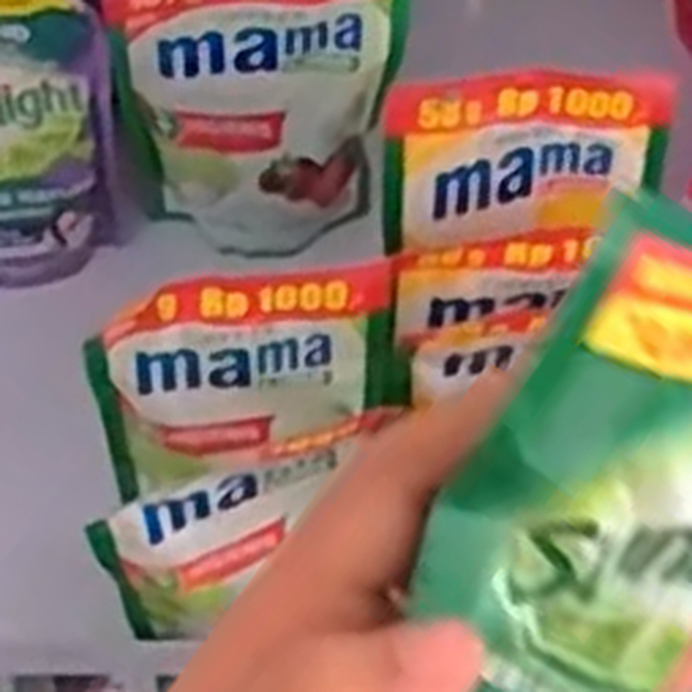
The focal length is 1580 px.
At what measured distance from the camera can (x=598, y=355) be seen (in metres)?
0.251

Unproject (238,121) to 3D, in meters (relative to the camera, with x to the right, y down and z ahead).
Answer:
(-0.037, -0.077, 0.538)

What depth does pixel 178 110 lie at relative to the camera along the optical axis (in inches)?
21.07

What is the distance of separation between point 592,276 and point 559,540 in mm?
49

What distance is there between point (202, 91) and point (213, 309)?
0.108 m

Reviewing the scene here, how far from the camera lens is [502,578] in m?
0.270

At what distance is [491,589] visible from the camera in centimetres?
27.0

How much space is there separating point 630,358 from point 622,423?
13 millimetres

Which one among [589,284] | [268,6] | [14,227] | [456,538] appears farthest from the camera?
[14,227]

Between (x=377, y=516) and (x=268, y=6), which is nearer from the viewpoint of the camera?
(x=377, y=516)

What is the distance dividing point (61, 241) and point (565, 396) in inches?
13.34

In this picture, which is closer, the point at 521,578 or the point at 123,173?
the point at 521,578

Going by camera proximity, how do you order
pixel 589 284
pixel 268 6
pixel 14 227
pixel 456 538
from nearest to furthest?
1. pixel 589 284
2. pixel 456 538
3. pixel 268 6
4. pixel 14 227

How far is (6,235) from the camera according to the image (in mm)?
554

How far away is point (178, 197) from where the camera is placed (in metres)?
0.582

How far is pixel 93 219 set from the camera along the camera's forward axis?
0.565 metres

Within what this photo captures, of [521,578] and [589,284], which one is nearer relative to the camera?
[589,284]

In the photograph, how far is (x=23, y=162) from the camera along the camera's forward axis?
0.528 metres

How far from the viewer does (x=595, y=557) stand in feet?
0.883

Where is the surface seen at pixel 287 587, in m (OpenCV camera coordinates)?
(-0.010, 0.041, 0.277)

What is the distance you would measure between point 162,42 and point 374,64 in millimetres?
71

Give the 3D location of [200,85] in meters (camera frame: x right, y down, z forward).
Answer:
(-0.049, -0.088, 0.528)

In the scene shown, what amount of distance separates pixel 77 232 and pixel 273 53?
104mm
